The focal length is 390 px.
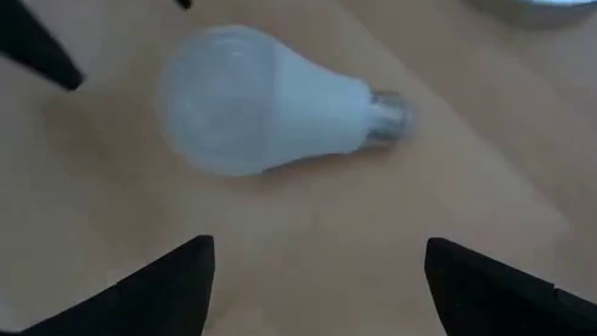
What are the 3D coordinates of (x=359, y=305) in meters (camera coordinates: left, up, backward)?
(-0.027, -0.061, -0.172)

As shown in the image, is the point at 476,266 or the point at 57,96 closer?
the point at 476,266

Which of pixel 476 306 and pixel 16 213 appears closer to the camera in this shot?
pixel 476 306

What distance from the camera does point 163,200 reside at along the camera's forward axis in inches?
7.19

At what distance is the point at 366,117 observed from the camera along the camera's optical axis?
165mm

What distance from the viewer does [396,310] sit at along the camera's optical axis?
0.563 feet

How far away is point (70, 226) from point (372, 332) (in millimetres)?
148

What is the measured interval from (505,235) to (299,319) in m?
0.100

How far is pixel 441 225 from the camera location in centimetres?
17.9

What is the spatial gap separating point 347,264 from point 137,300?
0.405 ft

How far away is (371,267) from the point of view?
0.175 meters

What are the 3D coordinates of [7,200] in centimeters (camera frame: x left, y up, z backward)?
(14.2, -1.6, -18.3)

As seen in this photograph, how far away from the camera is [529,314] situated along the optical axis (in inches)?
2.68

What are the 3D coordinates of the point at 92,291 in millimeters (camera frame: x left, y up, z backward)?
(95, -57, -175)

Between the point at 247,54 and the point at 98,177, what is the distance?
99 mm

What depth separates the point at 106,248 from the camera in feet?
0.586

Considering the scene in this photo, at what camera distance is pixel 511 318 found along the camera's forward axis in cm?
7.3

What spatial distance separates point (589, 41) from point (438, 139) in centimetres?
8.9

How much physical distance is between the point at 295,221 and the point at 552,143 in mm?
125

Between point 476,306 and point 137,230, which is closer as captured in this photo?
point 476,306

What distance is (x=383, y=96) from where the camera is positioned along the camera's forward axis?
0.179 metres
